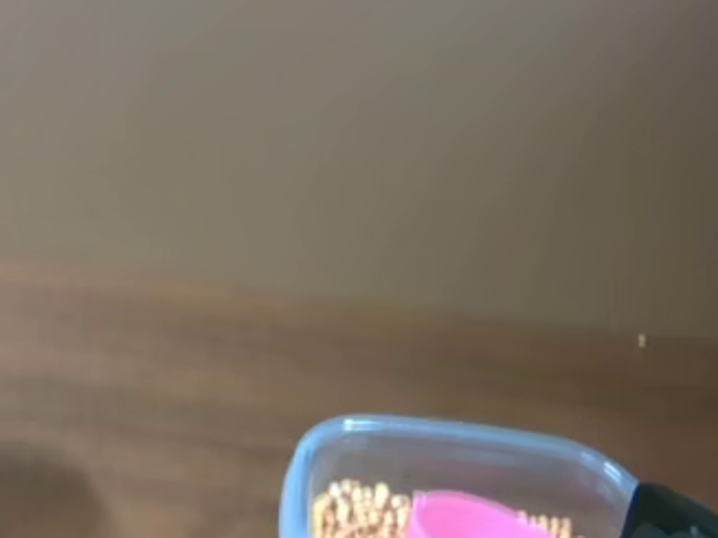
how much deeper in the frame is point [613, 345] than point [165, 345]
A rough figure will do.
Seen from the camera, point [613, 345] lies further off than point [165, 345] by about 12 centimeters.
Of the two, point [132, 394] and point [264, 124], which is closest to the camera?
Of point [132, 394] and point [264, 124], nearest the camera position is point [132, 394].
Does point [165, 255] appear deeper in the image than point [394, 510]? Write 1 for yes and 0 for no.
1
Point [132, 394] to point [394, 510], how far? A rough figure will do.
distance from point [132, 394] to point [394, 510] is roughly 20 centimeters
